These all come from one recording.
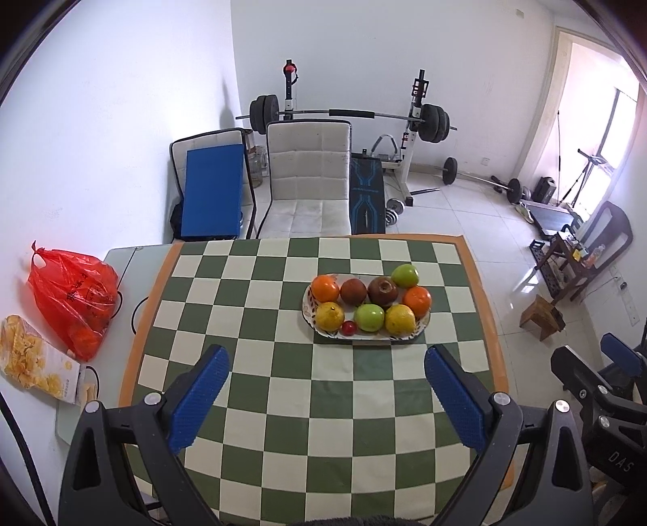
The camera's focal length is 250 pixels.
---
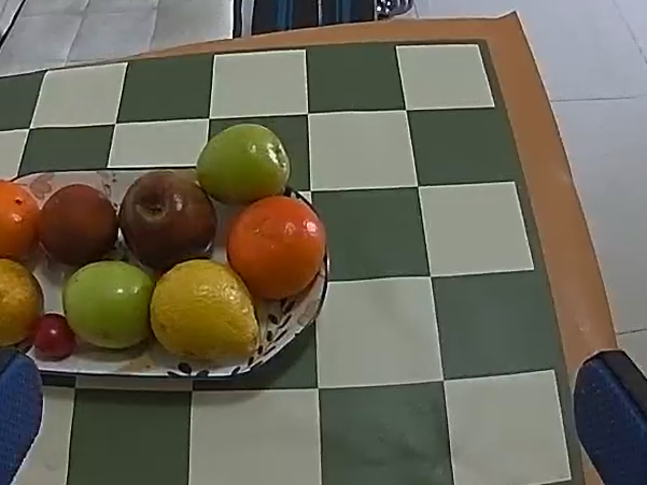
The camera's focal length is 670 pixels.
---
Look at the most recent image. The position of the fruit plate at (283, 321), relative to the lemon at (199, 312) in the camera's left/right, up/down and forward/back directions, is 4.6 centimetres to the right, 1.6 centimetres down and 4.6 centimetres forward.
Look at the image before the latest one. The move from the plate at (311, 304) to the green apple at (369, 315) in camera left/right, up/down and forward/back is 11.4 centimetres to the right, 1.5 centimetres down and 5.4 centimetres back.
